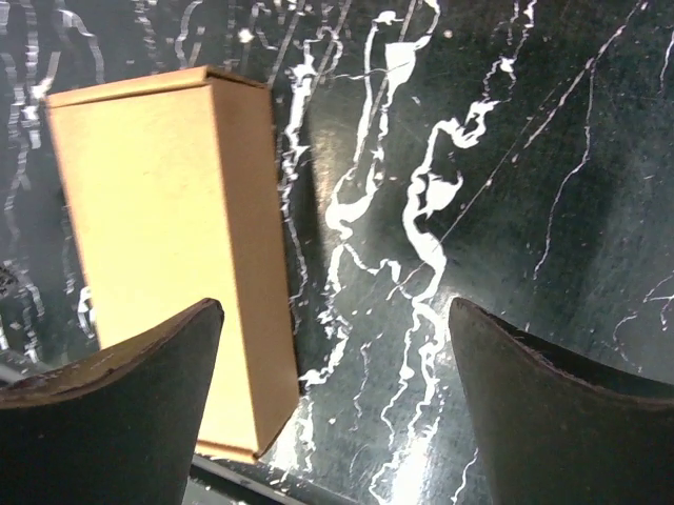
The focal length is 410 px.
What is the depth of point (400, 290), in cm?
21.3
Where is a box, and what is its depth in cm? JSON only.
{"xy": [166, 165], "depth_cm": 17.8}
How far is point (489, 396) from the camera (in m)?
0.112
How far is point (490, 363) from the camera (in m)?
0.111
